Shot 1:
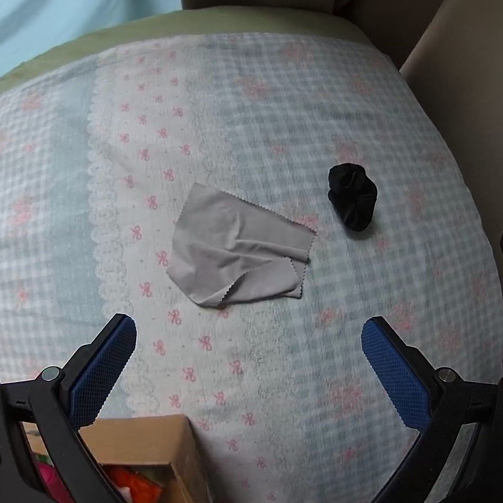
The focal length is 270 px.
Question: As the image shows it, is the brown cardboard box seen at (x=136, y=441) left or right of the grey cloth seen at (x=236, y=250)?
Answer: left

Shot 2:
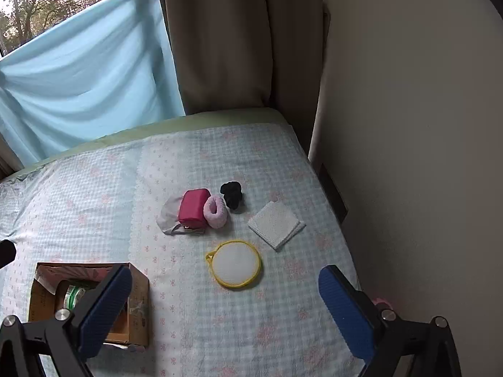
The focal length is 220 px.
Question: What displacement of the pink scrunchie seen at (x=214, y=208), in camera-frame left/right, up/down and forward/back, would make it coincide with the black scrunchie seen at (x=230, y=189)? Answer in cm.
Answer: 3.9 to the right, 4.9 up and 2.0 forward

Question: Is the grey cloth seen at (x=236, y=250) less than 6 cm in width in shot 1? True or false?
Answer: false

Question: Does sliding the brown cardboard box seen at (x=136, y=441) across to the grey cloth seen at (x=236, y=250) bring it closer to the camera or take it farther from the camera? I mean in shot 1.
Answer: farther

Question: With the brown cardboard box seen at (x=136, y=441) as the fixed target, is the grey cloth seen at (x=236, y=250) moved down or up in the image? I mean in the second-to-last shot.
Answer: down

